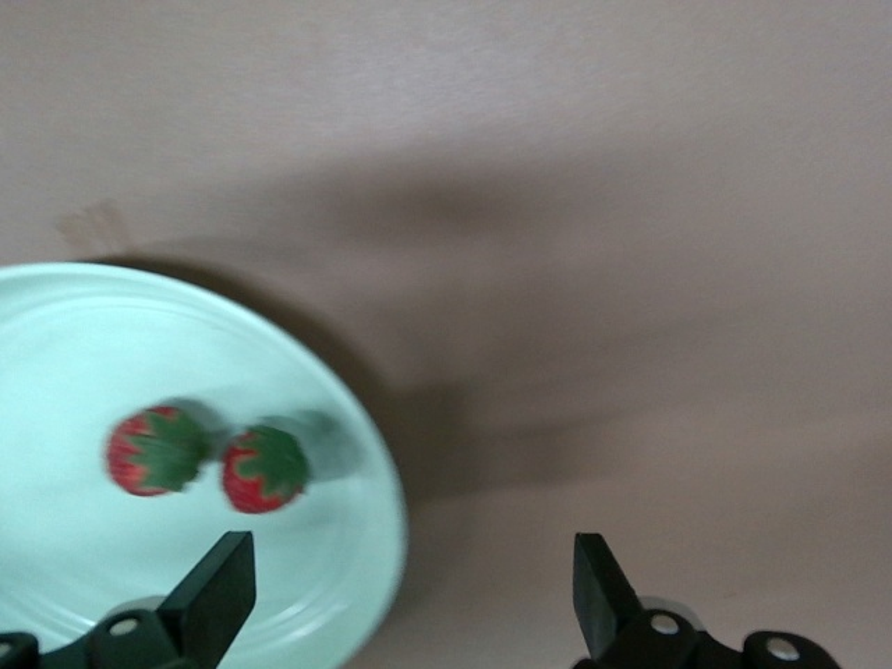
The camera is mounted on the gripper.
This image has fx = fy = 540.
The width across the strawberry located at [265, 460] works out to 29 mm.
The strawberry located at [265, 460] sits 190 mm from the camera.
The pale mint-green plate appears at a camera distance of 191 mm.
